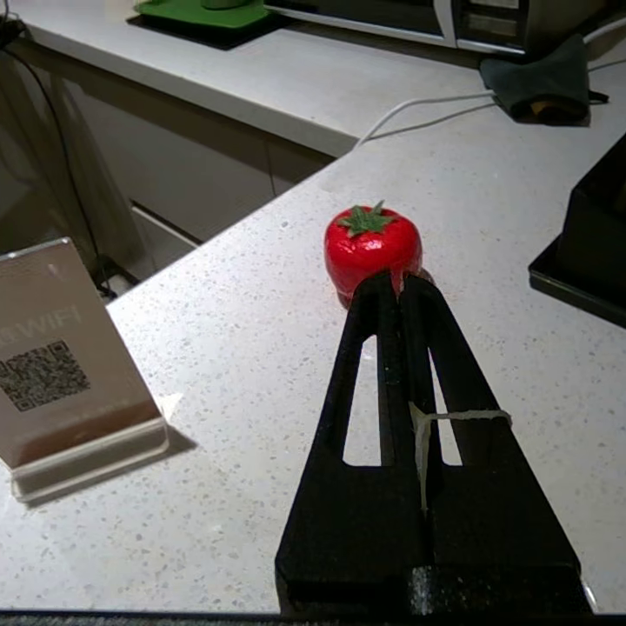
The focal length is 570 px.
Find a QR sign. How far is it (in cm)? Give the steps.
Pixel: (39, 376)
Opposite edges: (1, 388), (77, 363)
Size in the image = sqrt((77 - 1)^2 + (388 - 363)^2) = 80 px
True size ≈ 4.3 cm
Distance = focal length * true size / size in the image = 570 * 4.3 / 80 = 30.6 cm
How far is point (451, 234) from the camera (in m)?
0.511
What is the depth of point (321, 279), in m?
0.480
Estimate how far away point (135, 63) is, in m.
0.892
